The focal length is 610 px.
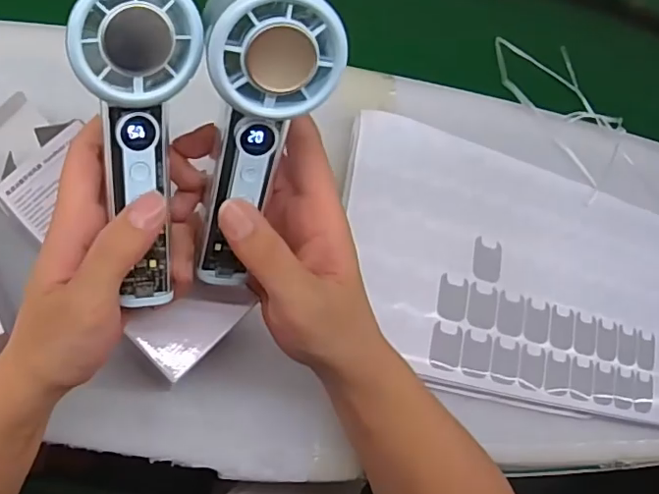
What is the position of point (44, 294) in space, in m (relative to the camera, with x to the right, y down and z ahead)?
(-0.125, 0.023, 0.247)

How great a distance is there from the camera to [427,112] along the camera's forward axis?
50.8 cm

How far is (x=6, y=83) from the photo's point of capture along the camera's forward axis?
0.395 meters

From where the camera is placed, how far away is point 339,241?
0.296 meters

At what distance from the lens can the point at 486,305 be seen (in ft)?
1.474

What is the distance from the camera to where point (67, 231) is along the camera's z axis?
255 mm

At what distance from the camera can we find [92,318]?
9.64 inches

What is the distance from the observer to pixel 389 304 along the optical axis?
1.400ft

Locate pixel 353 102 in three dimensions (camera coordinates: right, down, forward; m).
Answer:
(0.023, -0.118, 0.496)

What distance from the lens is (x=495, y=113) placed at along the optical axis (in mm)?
532

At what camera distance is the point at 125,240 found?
0.803ft

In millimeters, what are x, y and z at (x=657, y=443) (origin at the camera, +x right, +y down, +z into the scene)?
(320, 182, 486)
